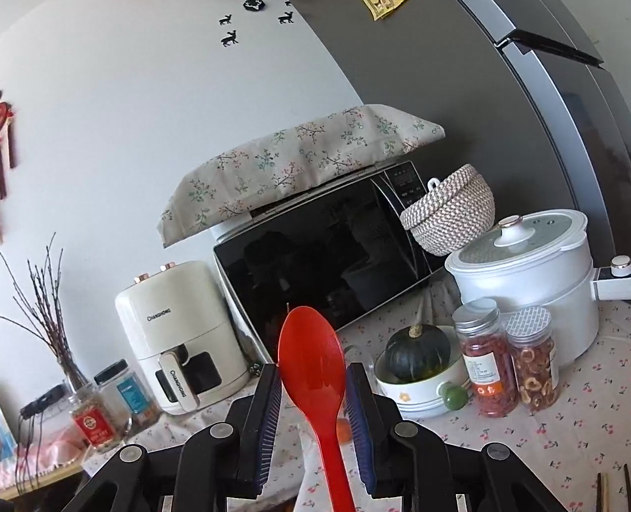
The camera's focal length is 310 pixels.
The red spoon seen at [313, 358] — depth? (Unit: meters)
About 0.124 meters.
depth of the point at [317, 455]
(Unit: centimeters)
About 39.1 centimeters.
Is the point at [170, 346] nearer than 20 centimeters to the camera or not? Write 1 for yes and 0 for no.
0
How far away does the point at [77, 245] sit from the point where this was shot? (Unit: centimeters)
About 71.4 centimeters.
